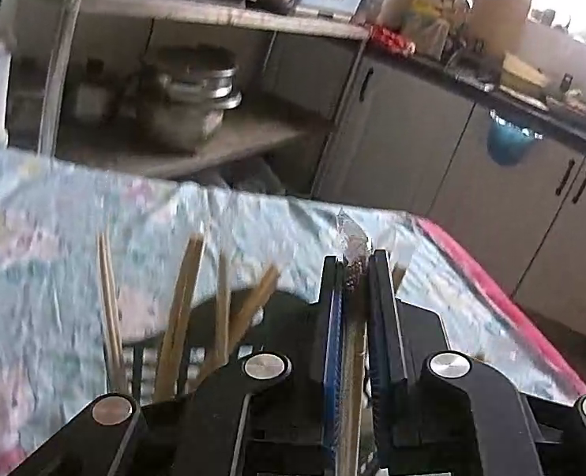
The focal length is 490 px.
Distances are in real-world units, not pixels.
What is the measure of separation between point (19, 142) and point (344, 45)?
3.761 feet

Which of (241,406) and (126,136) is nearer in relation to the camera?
(241,406)

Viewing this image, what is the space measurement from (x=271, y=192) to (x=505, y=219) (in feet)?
2.571

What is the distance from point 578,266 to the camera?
1.458 m

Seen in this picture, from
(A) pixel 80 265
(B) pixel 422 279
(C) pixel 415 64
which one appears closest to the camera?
(A) pixel 80 265

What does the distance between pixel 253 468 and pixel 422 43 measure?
1.852m

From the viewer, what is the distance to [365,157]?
170.6 cm

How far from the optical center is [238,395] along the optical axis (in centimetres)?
7.7

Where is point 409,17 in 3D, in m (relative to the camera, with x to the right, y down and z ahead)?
(0.493, -0.939, 1.896)

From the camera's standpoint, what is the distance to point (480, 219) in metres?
1.571

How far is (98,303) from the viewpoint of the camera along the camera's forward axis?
0.435m

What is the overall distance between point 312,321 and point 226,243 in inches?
19.85

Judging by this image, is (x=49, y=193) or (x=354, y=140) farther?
(x=354, y=140)

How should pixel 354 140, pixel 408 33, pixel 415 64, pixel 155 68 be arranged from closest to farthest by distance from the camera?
1. pixel 155 68
2. pixel 415 64
3. pixel 354 140
4. pixel 408 33

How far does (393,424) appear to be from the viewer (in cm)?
7.6

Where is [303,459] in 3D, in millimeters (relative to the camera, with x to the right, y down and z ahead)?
(1, 37, 74)

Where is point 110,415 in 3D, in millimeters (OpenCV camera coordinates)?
(-31, 31, 75)

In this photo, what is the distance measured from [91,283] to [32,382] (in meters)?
0.138

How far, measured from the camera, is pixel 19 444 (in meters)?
0.284

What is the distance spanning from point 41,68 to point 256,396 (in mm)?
1093

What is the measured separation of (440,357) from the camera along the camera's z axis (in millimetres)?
81

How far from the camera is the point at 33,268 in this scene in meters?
0.438

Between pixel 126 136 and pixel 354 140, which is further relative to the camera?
pixel 354 140
